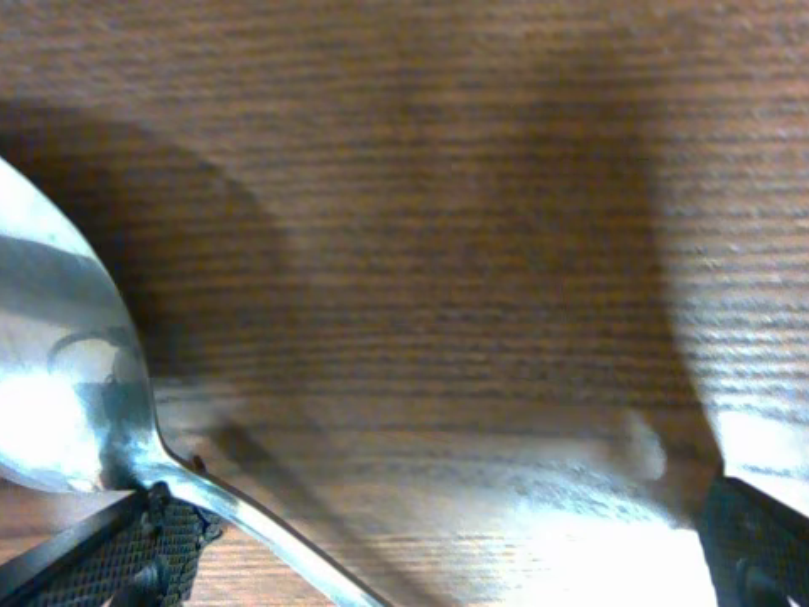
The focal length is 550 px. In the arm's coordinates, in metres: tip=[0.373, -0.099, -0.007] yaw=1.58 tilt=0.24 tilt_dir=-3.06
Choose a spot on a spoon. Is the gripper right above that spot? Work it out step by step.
Spoon: at (31, 371)
Where the gripper would land: (445, 495)
Offset right in the image ≈ -0.062 m
Offset up in the image ≈ 0.026 m
Image right, in the arm's axes = (cos(yaw), sin(yaw)) = (cos(1.58), sin(1.58)) = (-0.009, 1.000)
Image up, in the arm's axes = (-sin(yaw), cos(yaw)) = (-1.000, -0.009)
Move = offset right × image right + offset up × image up = -0.062 × (-0.009, 1.000) + 0.026 × (-1.000, -0.009) = (-0.025, -0.062) m
Target = tip + move = (0.373, -0.099) + (-0.025, -0.062) = (0.348, -0.161) m
Distance to move = √((-0.025)² + (-0.062)²) = 0.067 m
Lined up (within 0.02 m)? 0.067 ≥ 0.02, so no
